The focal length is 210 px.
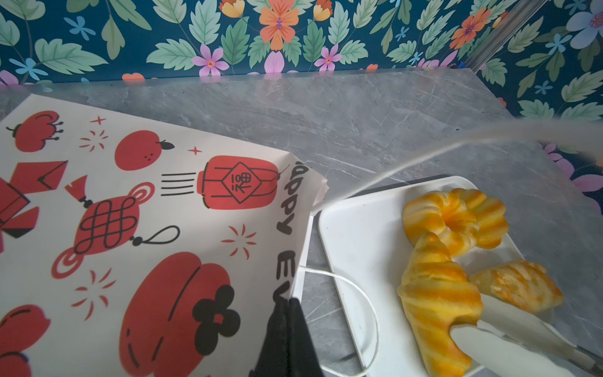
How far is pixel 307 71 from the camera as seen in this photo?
0.46m

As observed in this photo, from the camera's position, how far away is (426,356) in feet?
0.75

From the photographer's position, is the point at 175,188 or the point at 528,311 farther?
the point at 528,311

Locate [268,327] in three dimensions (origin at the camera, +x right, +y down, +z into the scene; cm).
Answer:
(-0.8, 4.8, 7.9)

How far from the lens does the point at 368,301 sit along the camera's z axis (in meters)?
0.26

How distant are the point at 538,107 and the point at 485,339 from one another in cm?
62.9

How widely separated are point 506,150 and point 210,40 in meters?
0.62

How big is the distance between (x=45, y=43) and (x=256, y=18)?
11.77 inches

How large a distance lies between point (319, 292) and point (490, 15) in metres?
0.71

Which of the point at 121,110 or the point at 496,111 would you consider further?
the point at 496,111

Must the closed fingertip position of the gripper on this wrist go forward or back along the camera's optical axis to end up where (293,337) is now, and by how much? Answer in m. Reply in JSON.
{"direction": "back", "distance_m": 0.024}

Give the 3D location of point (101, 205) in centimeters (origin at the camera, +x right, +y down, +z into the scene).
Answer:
(-15.3, 1.1, 17.1)

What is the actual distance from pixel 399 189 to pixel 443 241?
0.307 feet

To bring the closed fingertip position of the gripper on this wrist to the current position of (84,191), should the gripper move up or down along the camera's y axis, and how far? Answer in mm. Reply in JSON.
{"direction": "up", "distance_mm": 51}

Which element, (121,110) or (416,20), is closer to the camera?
(121,110)

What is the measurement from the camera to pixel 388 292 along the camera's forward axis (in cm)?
26.7

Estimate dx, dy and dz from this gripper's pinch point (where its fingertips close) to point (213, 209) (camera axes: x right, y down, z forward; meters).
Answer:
(-0.064, -0.036, 0.086)

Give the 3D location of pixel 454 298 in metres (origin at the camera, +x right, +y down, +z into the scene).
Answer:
(0.173, 0.105, 0.220)

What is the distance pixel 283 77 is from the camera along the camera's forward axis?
41.9 cm

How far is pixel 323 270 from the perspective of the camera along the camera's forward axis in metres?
0.26

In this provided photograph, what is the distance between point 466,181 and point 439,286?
23.4 centimetres

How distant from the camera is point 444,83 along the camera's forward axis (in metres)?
0.52

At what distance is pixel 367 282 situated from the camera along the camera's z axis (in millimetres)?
267

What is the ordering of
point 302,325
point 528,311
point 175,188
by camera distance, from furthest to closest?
point 528,311
point 175,188
point 302,325

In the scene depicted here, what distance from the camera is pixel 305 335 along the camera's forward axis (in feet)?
0.23

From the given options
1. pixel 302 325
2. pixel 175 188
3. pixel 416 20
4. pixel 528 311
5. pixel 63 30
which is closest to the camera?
pixel 302 325

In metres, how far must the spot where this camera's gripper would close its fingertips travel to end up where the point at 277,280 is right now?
0.02
